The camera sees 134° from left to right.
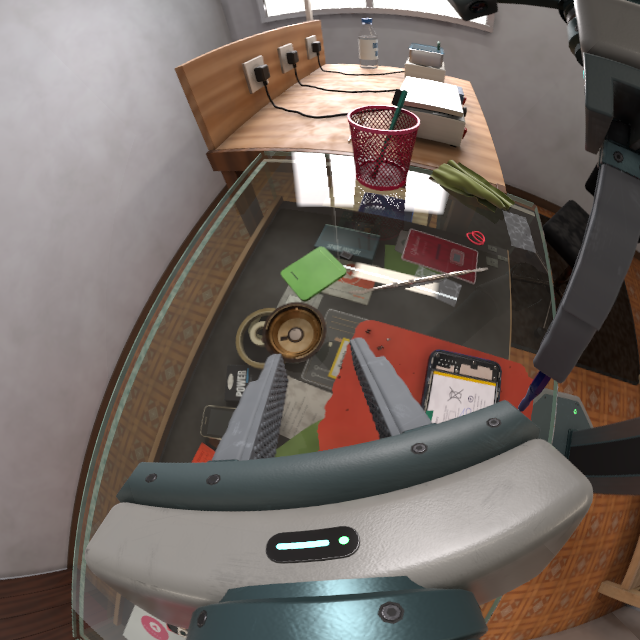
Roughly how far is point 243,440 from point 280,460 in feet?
0.117

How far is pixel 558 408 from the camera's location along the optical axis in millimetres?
730

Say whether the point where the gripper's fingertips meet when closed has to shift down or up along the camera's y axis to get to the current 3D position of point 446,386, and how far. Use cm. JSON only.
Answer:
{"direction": "down", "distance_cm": 2.7}

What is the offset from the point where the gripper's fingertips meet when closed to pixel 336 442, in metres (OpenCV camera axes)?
(0.015, 0.072, 0.008)

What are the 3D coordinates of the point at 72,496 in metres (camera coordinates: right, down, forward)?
(-1.437, 1.025, 0.868)

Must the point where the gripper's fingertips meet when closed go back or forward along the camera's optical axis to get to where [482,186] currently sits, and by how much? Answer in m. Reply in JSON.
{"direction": "forward", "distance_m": 0.098}

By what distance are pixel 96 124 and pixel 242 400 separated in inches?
55.51

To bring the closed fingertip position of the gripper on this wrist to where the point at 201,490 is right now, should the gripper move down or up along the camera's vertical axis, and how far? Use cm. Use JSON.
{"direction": "down", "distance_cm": 1.6}

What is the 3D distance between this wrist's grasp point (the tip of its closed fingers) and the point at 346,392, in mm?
48

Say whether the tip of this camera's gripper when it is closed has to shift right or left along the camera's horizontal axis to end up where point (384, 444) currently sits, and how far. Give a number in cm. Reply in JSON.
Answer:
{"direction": "right", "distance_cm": 1.9}

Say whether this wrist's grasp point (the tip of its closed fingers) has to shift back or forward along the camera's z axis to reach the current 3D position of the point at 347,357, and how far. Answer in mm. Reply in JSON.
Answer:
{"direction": "forward", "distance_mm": 39}

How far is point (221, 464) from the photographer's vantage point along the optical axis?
0.072 m

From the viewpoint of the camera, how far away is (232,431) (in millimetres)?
109

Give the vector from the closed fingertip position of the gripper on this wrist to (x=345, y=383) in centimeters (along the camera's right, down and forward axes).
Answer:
(2.4, 2.5, 2.9)

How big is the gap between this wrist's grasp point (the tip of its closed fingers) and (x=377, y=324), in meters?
0.080

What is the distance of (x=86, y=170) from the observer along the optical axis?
0.749 metres

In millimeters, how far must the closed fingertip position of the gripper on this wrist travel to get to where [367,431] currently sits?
76

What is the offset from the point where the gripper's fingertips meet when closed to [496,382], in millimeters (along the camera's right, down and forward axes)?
(164, 26, 4)

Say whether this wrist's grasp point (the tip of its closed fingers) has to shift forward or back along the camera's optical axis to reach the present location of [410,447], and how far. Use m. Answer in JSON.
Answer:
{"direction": "back", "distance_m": 0.140}

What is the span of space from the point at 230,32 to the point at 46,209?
161.7 cm
